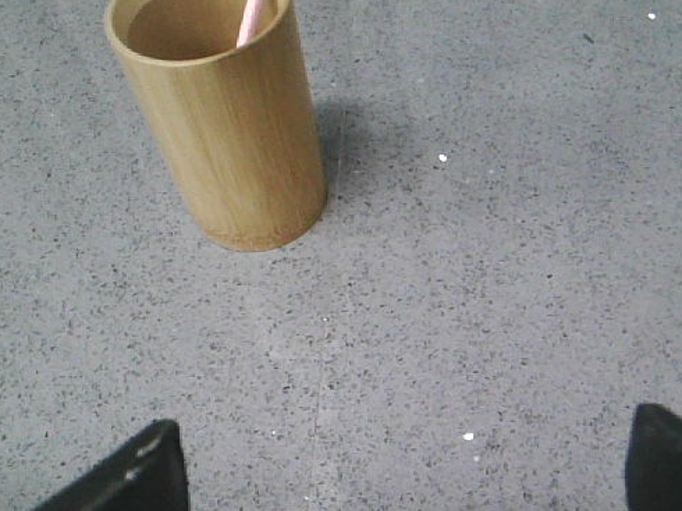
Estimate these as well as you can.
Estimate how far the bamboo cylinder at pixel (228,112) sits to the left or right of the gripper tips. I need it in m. left by 0.080
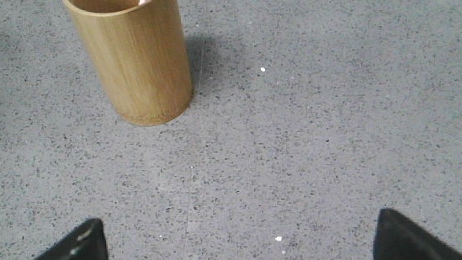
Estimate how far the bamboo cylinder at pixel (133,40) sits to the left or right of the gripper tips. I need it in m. left by 0.080
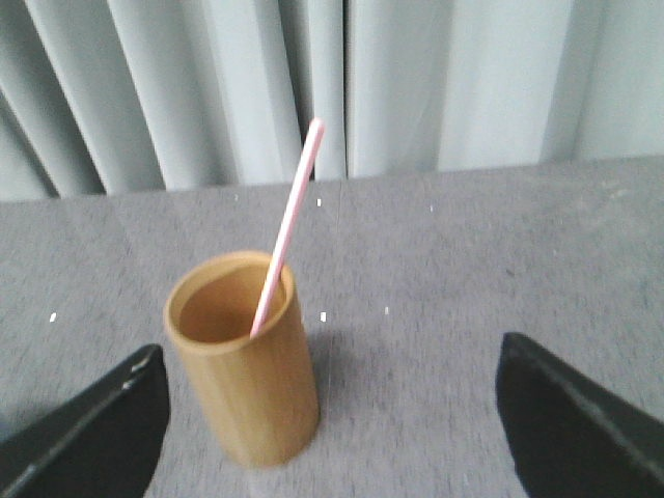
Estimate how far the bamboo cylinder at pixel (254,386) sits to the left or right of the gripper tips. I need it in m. left by 0.048
